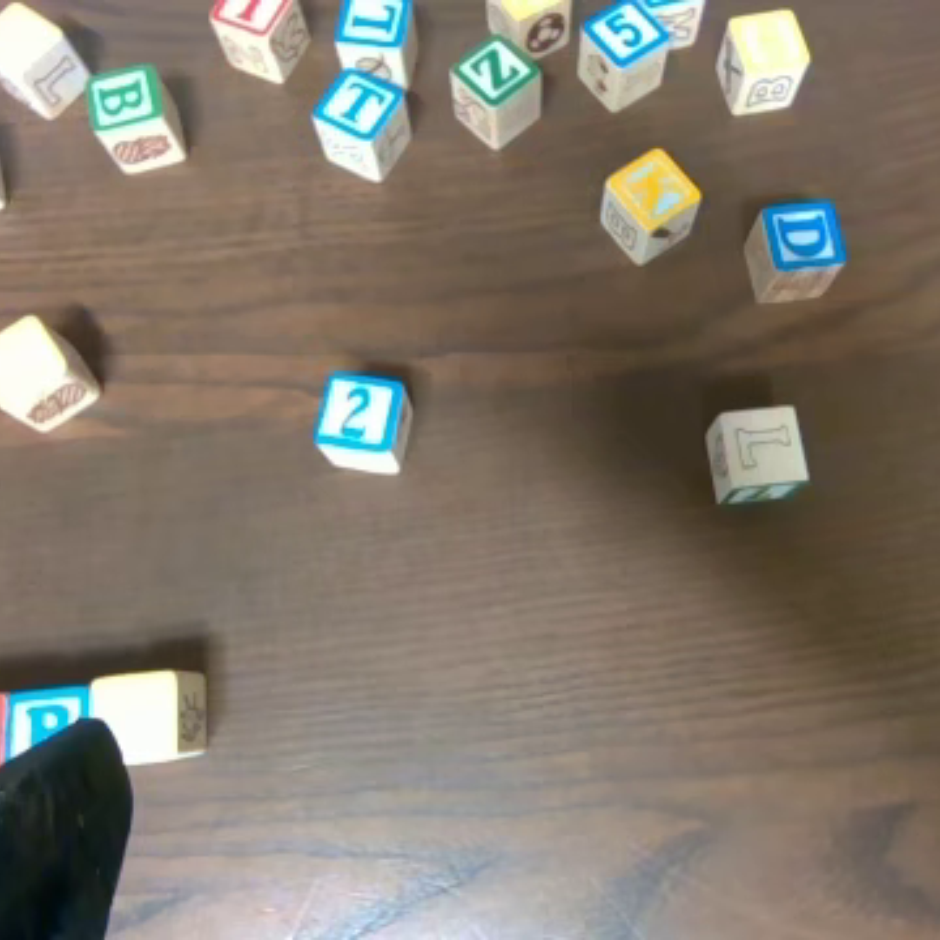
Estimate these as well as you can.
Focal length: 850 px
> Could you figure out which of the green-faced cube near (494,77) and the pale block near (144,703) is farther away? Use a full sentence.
Seen from the camera, of the green-faced cube near (494,77) and the pale block near (144,703) the further one is the green-faced cube.
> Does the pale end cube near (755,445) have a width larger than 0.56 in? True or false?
True.
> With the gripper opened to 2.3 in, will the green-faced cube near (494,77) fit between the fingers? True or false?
True.
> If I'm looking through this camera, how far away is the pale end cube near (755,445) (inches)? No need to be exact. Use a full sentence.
From the viewpoint of this photo, the pale end cube near (755,445) is 13 in away.
